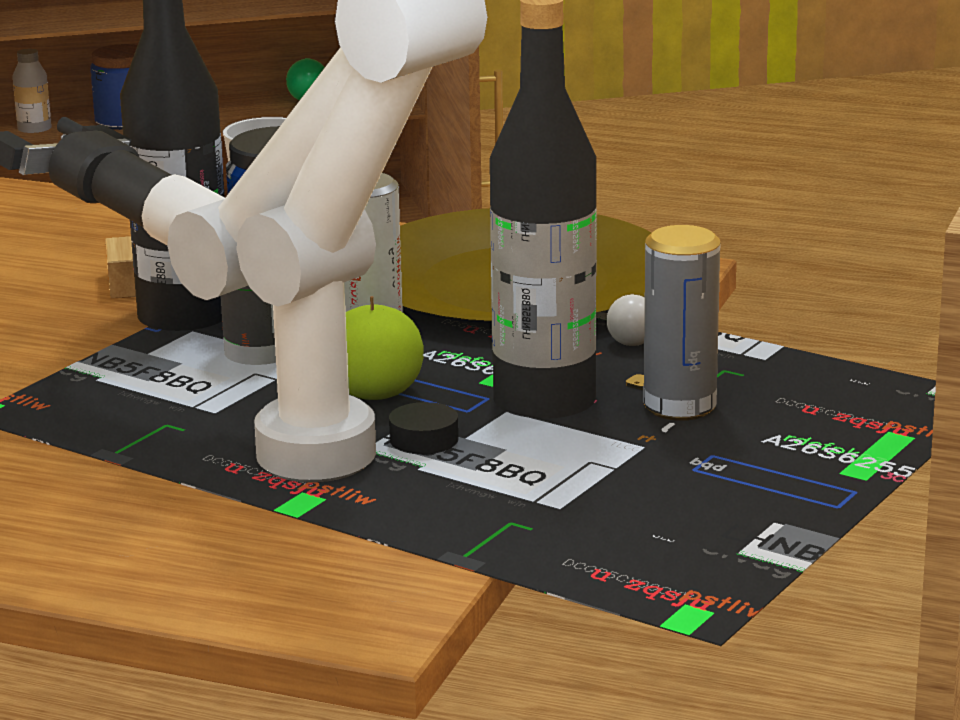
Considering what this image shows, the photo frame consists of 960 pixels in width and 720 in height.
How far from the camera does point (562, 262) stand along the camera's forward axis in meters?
1.686

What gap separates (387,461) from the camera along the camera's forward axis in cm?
167.0

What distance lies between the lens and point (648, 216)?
4.104 m

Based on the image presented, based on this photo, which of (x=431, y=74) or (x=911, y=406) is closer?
(x=911, y=406)

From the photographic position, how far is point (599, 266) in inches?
78.85

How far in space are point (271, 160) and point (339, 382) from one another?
0.535 feet

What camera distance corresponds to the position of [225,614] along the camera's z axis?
1.475 meters

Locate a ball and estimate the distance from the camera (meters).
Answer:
(627, 320), 1.830 meters

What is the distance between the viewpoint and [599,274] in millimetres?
1986

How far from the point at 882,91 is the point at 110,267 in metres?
3.048

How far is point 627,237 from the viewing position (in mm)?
2033

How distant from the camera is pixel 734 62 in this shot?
4785 mm

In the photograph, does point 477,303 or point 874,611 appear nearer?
point 477,303

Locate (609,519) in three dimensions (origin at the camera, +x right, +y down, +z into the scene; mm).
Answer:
(86, 106, 1582)

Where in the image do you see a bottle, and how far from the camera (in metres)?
[543, 236], 1.677 metres

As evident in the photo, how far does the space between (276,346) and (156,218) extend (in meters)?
0.140

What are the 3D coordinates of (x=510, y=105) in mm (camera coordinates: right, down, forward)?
(60, -502, 4702)

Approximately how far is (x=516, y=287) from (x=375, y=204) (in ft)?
0.519

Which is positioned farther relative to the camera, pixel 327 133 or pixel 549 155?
pixel 549 155
